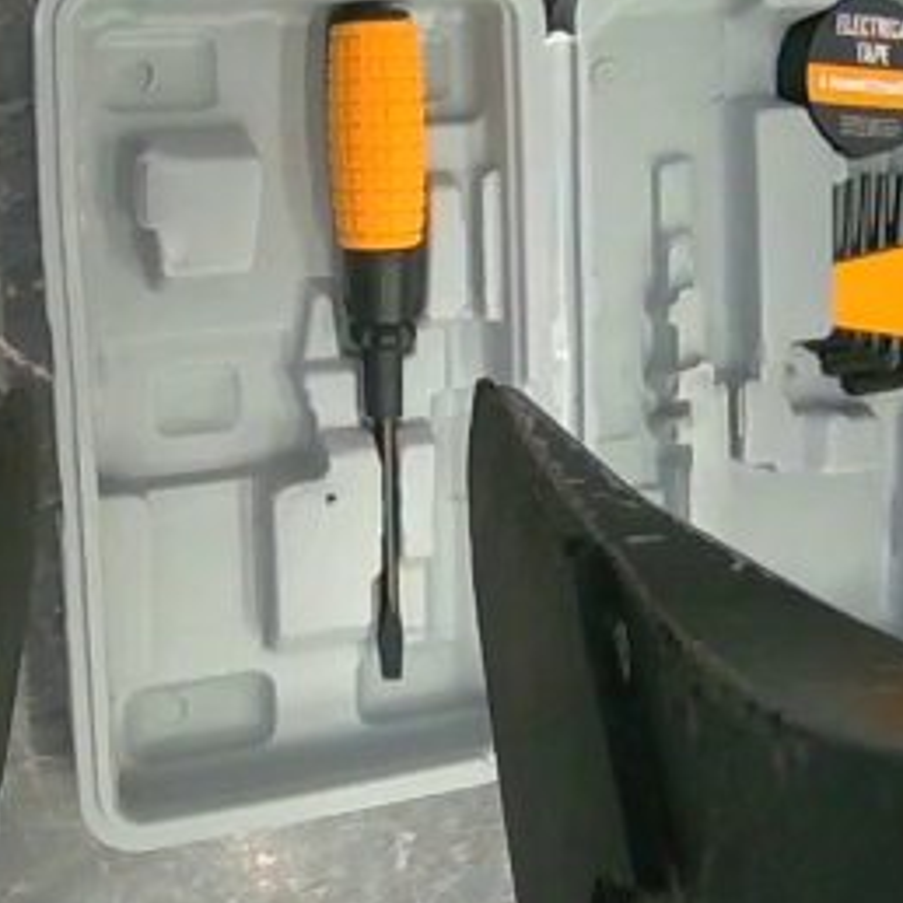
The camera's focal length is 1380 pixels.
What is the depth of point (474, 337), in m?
0.34
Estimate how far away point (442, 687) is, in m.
0.35
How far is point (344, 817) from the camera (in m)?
0.35
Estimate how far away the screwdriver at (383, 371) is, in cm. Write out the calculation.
Real span ≈ 16.2 cm
Edges: (373, 4), (392, 676)
Span in the image = √((392 - 373)² + (676 - 4)²) = 672 px
Distance from the camera = focal length · real span / span in the image = 1380 · 16.2 / 672 = 33.3 cm
